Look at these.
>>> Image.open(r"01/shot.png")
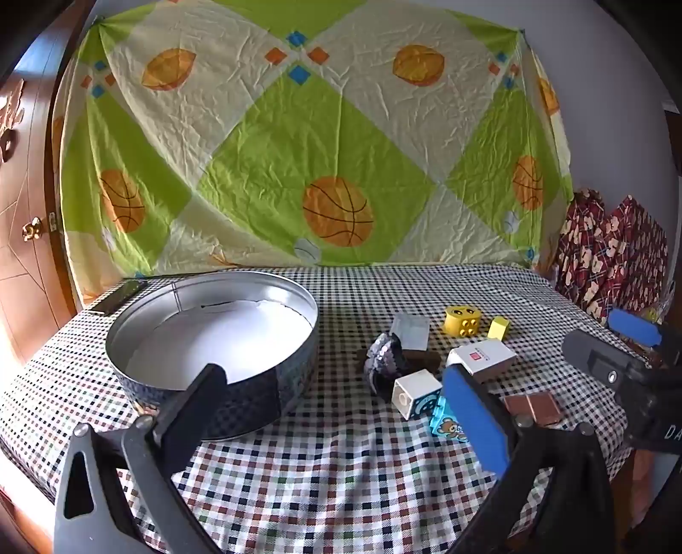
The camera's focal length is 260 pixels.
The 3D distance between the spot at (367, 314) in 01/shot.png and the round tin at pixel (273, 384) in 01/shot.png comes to 24.2 centimetres.
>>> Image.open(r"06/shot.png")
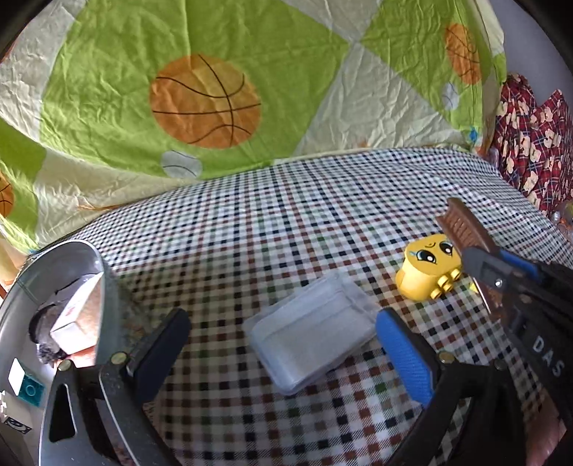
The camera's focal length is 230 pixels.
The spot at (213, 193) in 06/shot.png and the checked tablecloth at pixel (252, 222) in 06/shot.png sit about 10.2 centimetres from each other.
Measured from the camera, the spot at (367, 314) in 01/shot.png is 41.9 centimetres away.
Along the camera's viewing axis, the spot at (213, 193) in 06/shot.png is 31.3 centimetres out.
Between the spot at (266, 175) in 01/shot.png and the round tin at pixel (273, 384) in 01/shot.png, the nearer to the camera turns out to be the round tin at pixel (273, 384) in 01/shot.png.
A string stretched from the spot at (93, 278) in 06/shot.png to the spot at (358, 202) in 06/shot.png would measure 30.3 centimetres.
